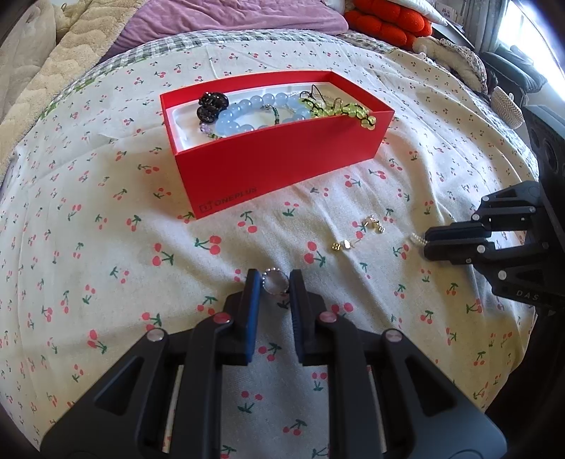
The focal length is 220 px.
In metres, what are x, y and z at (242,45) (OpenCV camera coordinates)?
(-0.054, -0.306, 0.280)

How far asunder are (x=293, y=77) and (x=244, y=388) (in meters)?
0.25

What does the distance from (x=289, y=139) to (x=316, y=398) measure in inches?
5.87

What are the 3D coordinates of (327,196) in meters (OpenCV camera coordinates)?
(0.040, -0.019, 0.156)

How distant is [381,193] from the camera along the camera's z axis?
16.6cm

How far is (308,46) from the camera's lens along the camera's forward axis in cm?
32.0

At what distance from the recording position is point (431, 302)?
119 millimetres

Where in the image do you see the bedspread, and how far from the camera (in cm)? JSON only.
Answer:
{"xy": [105, 247], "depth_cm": 11.7}

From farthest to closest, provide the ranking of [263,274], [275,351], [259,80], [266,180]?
[259,80] → [266,180] → [263,274] → [275,351]

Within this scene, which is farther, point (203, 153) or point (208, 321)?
point (203, 153)

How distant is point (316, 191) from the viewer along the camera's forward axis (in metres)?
0.16

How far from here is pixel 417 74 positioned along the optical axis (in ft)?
1.16

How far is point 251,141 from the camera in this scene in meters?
0.11

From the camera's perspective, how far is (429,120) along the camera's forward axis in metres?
0.27

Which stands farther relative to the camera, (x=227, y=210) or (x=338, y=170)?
(x=338, y=170)

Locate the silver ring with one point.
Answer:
[274, 281]

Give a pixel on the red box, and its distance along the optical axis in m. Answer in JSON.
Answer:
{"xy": [278, 159], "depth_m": 0.134}

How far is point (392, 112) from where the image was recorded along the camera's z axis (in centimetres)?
14.7

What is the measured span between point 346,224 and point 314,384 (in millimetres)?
107

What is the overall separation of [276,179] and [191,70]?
0.872 feet
